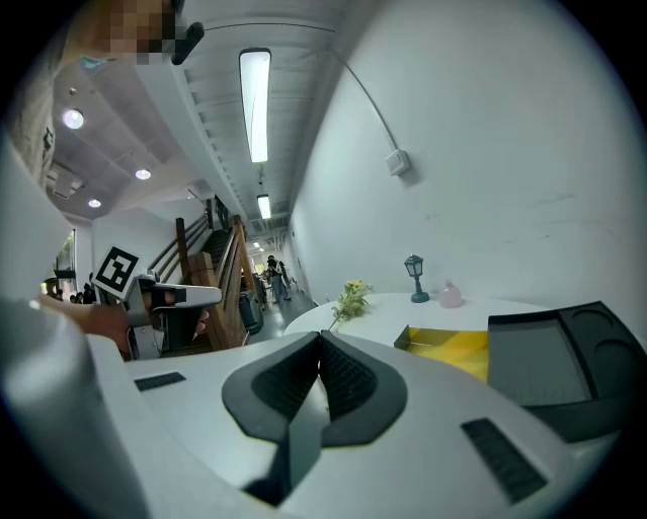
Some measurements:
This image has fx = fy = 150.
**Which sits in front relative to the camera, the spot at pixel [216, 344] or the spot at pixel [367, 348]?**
spot at pixel [367, 348]

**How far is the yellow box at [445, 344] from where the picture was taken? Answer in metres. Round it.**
0.26

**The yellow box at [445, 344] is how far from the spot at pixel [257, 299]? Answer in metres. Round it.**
3.13

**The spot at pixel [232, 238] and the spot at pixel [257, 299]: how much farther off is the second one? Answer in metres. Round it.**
0.57

